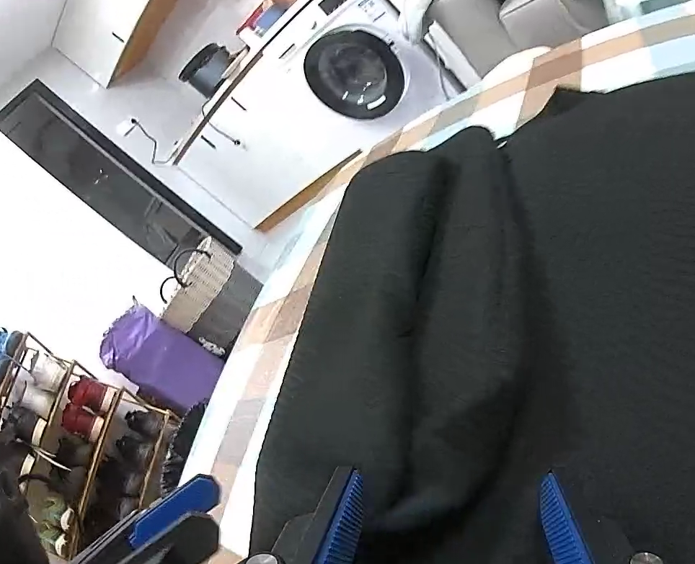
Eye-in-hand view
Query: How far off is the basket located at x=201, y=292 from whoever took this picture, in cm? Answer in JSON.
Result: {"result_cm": 177.2}
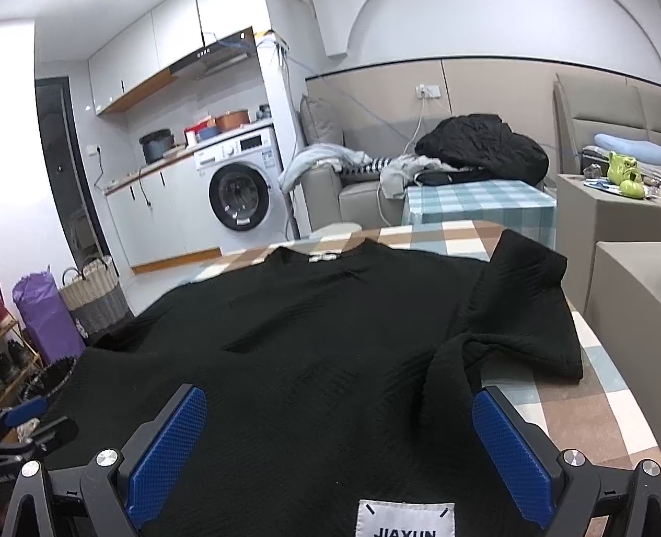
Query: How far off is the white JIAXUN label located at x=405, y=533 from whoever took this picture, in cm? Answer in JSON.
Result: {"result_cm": 13.1}
